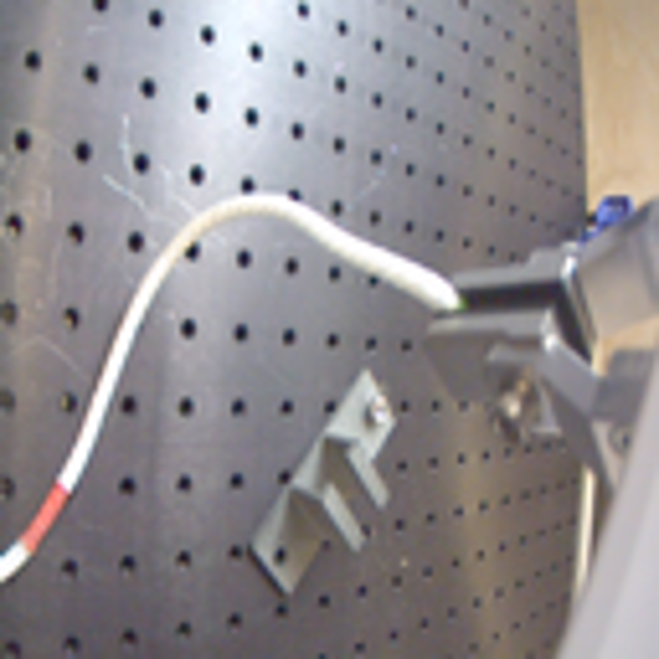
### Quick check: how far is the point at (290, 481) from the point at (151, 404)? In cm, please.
7.3cm

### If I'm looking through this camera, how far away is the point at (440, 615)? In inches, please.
12.3in

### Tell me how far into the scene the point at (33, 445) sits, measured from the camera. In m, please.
0.181m

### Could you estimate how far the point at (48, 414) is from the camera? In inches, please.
7.3in

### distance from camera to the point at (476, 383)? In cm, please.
12.7cm

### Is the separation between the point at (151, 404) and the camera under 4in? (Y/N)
N

